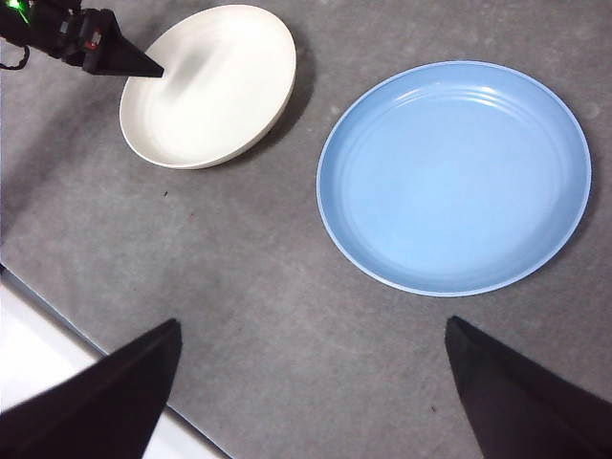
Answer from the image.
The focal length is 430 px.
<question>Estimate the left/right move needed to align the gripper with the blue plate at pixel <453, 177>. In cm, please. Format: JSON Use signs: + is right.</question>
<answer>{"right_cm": 11.2}</answer>
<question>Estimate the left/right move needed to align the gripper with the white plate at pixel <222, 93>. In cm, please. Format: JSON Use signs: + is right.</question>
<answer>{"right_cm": -9.7}</answer>
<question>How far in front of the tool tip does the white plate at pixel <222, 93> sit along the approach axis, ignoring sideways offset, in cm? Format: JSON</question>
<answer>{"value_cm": 37.5}</answer>
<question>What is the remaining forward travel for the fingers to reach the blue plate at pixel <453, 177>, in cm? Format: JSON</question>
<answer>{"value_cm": 23.3}</answer>
